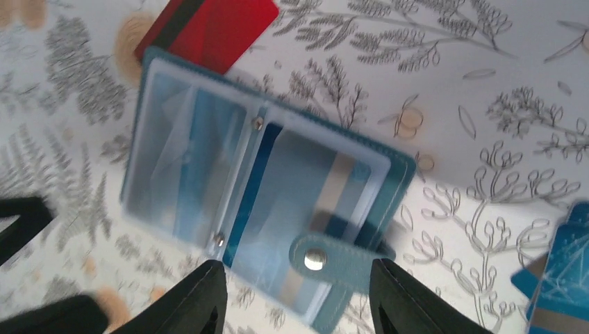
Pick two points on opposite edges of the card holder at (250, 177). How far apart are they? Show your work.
Physical size ≈ 14.1 cm
Edges: (132, 144), (376, 249)
Size in the image = √((376 - 132)² + (249 - 144)²) = 266 px
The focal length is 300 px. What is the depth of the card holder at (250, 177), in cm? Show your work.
Distance = focal length × physical size / size in the image = 300 × 14.1 / 266 = 15.9 cm
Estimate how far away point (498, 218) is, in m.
0.122
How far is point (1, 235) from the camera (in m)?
0.152
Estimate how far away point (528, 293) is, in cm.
12.1
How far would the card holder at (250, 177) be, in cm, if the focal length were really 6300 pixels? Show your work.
Distance = focal length × physical size / size in the image = 6300 × 14.1 / 266 = 333.9 cm
